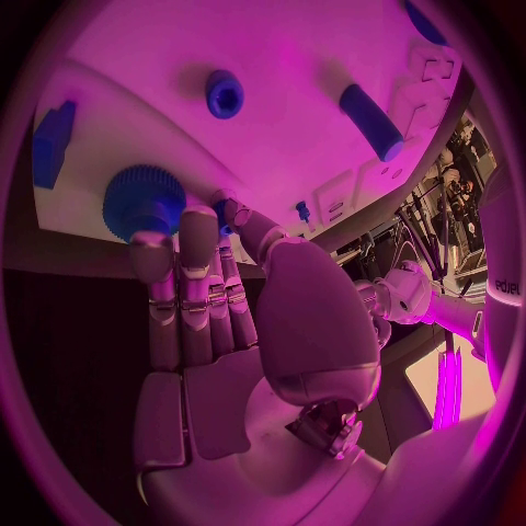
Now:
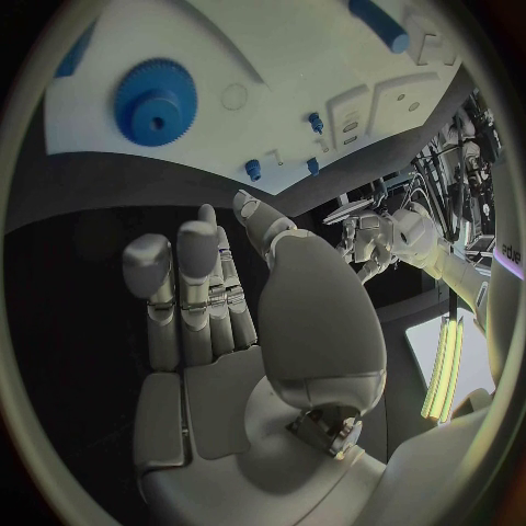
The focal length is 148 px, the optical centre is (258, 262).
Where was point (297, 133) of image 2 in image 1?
[284, 220]
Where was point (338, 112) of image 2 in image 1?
[324, 198]
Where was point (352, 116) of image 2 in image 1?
[337, 199]
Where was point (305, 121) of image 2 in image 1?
[292, 210]
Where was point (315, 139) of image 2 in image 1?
[302, 222]
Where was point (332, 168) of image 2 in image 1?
[320, 237]
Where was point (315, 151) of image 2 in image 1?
[302, 230]
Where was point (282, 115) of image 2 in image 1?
[269, 209]
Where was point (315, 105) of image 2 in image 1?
[302, 196]
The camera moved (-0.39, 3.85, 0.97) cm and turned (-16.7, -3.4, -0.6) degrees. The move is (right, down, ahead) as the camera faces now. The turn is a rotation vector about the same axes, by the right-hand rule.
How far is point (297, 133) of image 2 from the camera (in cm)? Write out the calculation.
In image 1: (284, 220)
Lens distortion: too large to triangulate
Depth ≈ 16.9 cm
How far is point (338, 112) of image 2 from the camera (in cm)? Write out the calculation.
In image 1: (324, 198)
Lens distortion: too large to triangulate
Depth ≈ 13.0 cm
